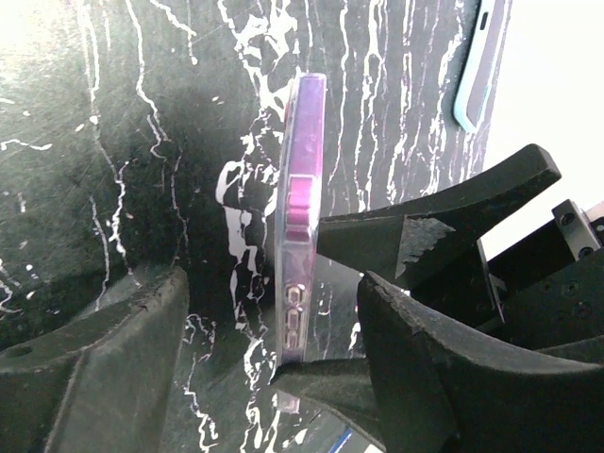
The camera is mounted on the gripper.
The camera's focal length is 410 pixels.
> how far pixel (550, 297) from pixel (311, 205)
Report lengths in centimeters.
11.3 cm
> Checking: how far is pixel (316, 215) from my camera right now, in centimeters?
11.3 cm
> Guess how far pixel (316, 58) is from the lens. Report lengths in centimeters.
22.0 cm
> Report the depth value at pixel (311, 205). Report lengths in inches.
4.3 in
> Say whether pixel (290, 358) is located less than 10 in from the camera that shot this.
yes
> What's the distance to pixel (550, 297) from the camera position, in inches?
6.4 in
